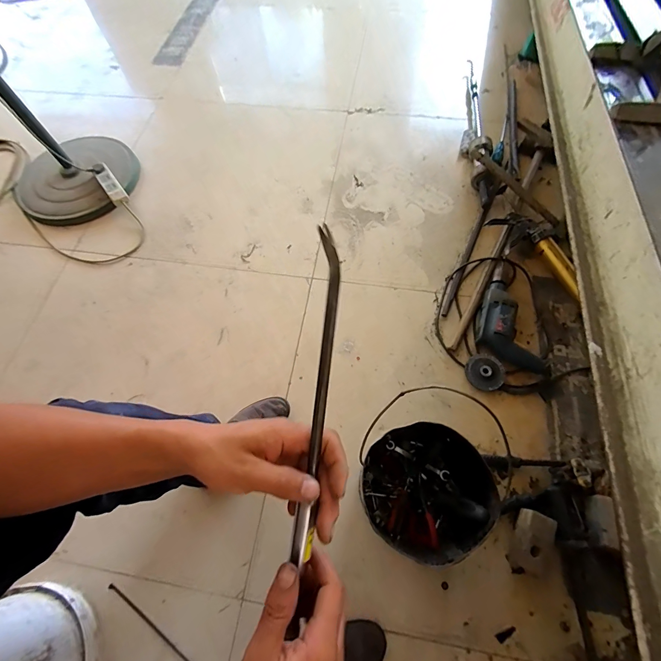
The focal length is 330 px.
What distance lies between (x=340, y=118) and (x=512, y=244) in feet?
2.889

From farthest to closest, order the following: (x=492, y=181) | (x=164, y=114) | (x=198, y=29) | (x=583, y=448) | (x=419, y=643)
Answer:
(x=198, y=29) > (x=164, y=114) > (x=492, y=181) > (x=583, y=448) > (x=419, y=643)

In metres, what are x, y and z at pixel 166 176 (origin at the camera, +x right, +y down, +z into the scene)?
(-0.620, -0.581, 1.261)

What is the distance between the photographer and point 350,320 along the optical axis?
37.98 inches

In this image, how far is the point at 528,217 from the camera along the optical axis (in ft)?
3.407

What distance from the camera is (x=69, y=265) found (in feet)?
3.494

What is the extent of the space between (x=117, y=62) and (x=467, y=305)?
1.922 metres

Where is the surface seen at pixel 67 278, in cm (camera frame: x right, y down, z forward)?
(-82.4, -16.4, 104.5)

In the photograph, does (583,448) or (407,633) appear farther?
(583,448)

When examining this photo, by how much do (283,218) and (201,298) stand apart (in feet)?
1.273

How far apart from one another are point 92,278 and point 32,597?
0.809 meters

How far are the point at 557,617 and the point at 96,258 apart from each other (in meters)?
1.562

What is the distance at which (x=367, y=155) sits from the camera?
1272mm

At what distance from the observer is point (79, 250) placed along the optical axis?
1.131 metres

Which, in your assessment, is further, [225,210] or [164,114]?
[164,114]

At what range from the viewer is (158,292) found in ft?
3.410

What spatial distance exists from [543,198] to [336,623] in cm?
136.8

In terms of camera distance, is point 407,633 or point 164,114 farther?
point 164,114

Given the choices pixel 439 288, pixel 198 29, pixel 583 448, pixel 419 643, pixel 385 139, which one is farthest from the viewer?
pixel 198 29

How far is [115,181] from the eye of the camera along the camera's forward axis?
1172 mm

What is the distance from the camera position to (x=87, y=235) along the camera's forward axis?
1.149m

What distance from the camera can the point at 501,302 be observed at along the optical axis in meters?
0.909

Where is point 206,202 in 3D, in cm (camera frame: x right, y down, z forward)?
(-43.9, -45.4, 118.5)
